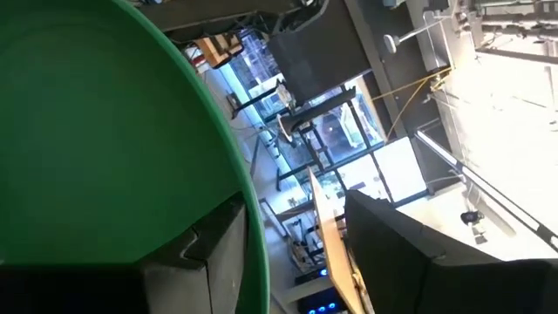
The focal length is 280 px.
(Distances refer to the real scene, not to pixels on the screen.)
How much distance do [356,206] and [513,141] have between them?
165.01 inches

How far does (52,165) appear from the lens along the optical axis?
0.478ft

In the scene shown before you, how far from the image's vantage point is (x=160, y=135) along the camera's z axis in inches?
5.42

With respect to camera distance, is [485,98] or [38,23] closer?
[38,23]

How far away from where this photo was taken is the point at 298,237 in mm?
4027

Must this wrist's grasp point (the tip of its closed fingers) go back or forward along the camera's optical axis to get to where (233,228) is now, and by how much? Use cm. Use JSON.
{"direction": "back", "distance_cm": 2.7}

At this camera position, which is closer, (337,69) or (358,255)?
(358,255)

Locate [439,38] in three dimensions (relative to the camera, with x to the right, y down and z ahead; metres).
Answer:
(2.153, -1.541, 3.718)

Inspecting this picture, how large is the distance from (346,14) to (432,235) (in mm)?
4072

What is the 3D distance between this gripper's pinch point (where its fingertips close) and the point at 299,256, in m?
3.89

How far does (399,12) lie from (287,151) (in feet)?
7.89

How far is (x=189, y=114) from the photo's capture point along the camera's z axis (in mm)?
132

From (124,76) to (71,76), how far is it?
0.03 meters

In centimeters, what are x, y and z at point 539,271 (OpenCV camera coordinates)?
(3.4, 1.5, 3.6)

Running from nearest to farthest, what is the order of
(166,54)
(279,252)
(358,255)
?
(358,255) → (166,54) → (279,252)

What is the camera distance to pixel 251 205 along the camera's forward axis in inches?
4.40

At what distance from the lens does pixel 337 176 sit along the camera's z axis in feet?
13.87

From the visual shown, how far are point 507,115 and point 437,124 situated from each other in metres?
0.92

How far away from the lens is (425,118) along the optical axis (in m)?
4.10

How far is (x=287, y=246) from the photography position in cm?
360.8

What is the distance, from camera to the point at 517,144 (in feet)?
10.58

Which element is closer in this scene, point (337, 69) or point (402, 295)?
point (402, 295)

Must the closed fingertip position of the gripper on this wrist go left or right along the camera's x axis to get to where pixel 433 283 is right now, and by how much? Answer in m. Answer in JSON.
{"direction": "right", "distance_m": 0.021}

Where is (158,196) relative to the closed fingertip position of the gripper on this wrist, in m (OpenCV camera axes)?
(-0.070, 0.002, 0.033)

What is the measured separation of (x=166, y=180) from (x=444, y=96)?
15.155 ft

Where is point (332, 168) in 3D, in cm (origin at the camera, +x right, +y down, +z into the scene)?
(81.5, 20.1, 419.5)

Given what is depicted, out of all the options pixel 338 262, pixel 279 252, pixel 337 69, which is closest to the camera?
pixel 338 262
